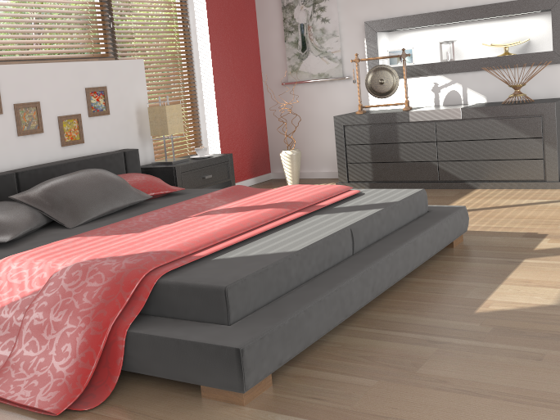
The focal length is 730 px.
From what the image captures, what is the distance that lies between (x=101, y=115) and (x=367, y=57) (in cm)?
252

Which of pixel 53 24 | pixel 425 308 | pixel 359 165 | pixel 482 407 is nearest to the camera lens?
pixel 482 407

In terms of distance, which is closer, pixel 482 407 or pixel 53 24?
pixel 482 407

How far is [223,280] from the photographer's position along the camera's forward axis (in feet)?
7.87

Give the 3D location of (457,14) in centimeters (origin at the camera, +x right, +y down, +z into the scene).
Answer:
(142, -157, 587)

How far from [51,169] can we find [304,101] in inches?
118

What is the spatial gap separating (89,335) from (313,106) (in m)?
4.66

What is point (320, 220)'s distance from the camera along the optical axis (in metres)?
3.25

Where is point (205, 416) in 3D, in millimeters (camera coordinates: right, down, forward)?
(-219, 598, 2132)

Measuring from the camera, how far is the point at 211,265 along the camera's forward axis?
2610mm

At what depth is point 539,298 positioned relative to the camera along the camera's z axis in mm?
2940

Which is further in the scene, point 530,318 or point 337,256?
point 337,256

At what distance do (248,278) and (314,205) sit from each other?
1139 millimetres

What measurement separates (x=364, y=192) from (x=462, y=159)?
190 cm

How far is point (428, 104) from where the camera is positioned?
242 inches

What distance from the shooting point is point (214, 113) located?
6.31 metres

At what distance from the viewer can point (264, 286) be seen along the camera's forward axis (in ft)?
8.21

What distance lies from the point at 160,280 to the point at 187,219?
853 millimetres

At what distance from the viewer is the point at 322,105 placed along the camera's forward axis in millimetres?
6654

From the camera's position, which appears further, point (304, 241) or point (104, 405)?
point (304, 241)

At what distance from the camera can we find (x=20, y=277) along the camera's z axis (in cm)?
274

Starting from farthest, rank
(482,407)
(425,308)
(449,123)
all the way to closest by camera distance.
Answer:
(449,123) → (425,308) → (482,407)

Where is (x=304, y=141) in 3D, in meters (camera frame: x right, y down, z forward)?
(0.23, -0.65, 6.83)
